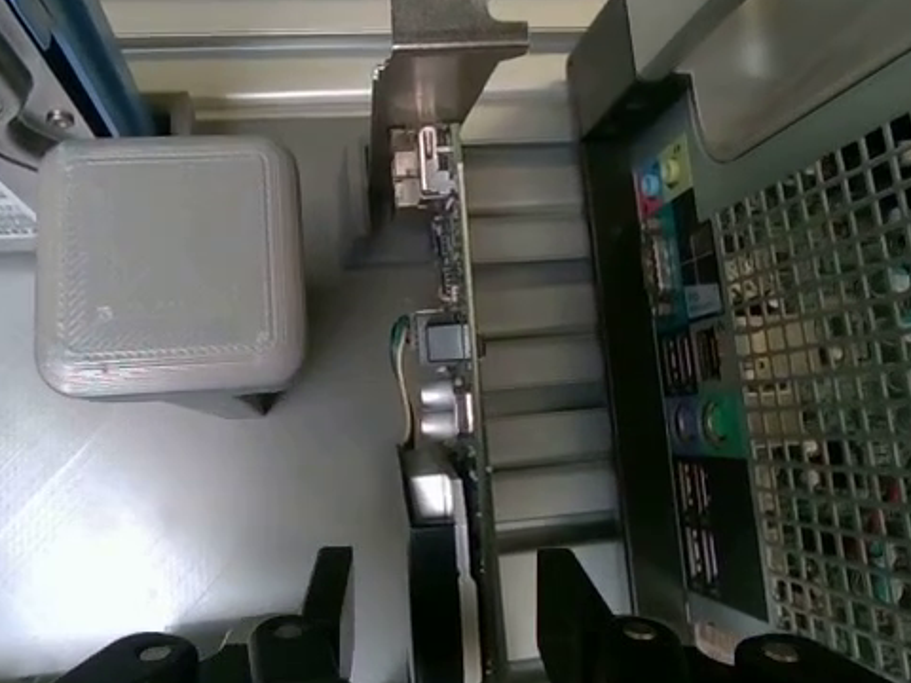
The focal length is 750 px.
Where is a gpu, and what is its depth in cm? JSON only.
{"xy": [446, 378], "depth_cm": 14.3}
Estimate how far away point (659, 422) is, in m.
0.214
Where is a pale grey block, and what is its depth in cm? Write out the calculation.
Location: (164, 262)
Edges: (37, 267), (302, 267)
Span in the image = 302 - 37 = 265 px
True span ≈ 2.8 cm
Depth = focal length * true span / span in the image = 750 * 2.8 / 265 = 7.9 cm
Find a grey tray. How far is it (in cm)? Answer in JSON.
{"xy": [164, 530], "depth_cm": 20.2}
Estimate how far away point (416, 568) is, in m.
0.137
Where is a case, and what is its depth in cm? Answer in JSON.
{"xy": [790, 54], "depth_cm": 15.4}
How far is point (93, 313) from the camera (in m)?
0.077
